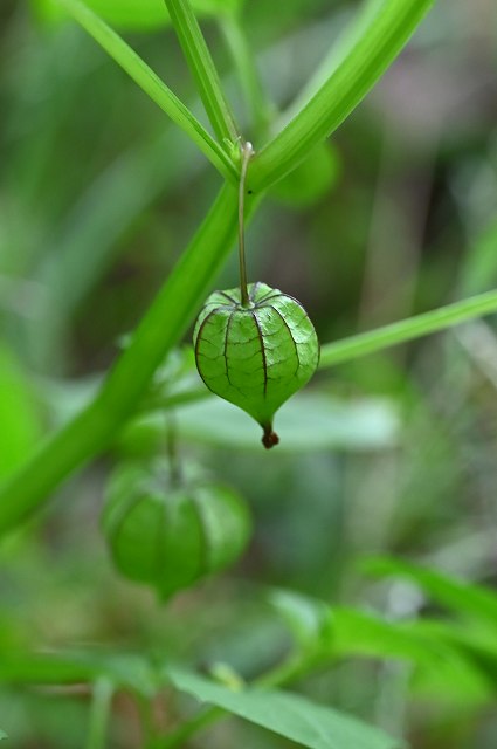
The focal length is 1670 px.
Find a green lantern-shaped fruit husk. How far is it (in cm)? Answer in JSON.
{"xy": [255, 350], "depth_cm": 23.8}
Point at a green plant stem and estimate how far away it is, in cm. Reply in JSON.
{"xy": [242, 222], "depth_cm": 25.2}
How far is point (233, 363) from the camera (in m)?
0.238
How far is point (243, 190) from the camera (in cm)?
25.5
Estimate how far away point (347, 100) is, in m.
0.252
